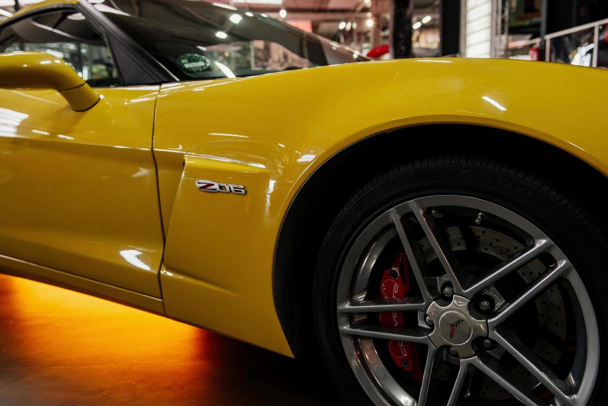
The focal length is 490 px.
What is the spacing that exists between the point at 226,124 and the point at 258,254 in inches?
11.9

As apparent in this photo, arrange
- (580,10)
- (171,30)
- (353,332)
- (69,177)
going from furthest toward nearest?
(580,10)
(171,30)
(69,177)
(353,332)

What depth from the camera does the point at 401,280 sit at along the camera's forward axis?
1024mm

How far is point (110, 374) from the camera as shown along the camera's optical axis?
4.78 ft

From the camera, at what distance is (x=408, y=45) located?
847 cm

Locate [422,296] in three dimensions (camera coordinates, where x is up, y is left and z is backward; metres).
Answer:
(-0.18, -0.23, -0.96)

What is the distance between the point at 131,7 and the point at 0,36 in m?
0.78

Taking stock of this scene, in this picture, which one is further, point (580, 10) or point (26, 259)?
point (580, 10)

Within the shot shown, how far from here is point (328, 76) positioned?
104 cm

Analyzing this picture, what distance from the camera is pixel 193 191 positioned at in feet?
3.67

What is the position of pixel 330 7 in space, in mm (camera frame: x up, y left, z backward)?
(6665, -903, -16942)

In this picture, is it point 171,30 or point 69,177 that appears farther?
point 171,30

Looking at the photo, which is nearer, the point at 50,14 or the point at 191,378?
the point at 191,378

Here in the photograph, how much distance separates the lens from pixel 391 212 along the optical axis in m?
0.92

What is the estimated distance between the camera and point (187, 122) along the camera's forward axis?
1.17m

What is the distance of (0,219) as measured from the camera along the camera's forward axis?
1.57 m

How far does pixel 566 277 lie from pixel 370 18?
1714 cm

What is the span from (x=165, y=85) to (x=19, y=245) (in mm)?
740

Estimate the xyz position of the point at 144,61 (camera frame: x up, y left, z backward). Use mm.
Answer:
(411, 465, -1434)

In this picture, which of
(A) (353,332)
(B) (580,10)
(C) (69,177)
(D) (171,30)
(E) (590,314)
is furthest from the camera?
(B) (580,10)

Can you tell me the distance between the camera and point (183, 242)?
3.78ft

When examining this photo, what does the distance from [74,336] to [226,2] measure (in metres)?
11.4

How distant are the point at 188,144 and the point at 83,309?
128cm
